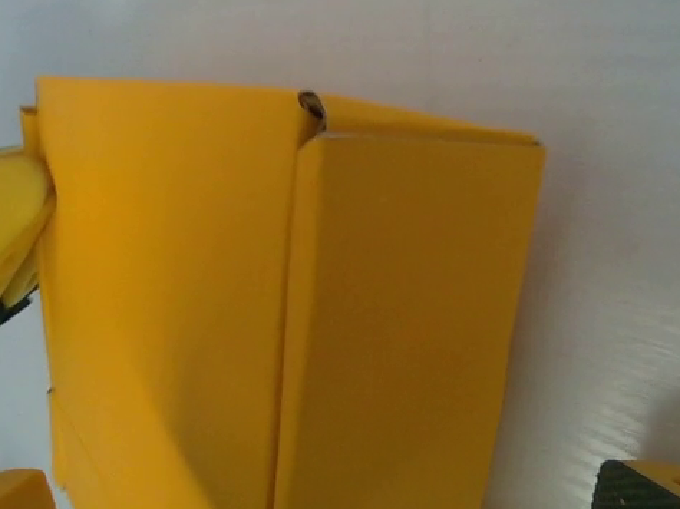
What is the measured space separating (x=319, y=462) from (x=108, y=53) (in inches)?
7.21

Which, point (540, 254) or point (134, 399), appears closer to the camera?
point (540, 254)

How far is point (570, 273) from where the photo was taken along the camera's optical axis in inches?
3.81

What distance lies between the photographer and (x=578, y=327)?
3.81 inches

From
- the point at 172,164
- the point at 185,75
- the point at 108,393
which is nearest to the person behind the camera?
the point at 172,164

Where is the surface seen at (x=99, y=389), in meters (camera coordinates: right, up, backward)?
(-0.062, -0.035, -0.141)

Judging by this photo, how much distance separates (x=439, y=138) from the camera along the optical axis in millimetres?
76

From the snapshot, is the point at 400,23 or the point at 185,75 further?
the point at 185,75

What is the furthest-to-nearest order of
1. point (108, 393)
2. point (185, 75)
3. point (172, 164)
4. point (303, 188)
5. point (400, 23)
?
point (185, 75), point (108, 393), point (400, 23), point (172, 164), point (303, 188)

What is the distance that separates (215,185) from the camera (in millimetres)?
83

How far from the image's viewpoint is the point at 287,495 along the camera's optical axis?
0.08m

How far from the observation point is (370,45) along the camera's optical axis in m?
0.12

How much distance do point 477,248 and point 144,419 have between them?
0.08 meters

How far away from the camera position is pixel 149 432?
0.378 ft

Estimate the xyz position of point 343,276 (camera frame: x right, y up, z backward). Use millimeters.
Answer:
(0, -3, -73)

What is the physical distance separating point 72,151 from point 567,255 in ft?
0.38

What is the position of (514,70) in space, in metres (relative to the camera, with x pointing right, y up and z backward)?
(0.030, 0.032, -0.099)

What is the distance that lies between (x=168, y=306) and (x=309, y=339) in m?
0.04

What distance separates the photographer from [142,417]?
0.12 metres

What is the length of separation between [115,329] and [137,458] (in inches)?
1.17

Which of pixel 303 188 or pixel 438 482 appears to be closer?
pixel 303 188

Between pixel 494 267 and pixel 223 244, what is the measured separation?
0.04m

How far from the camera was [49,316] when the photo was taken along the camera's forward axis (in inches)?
7.01
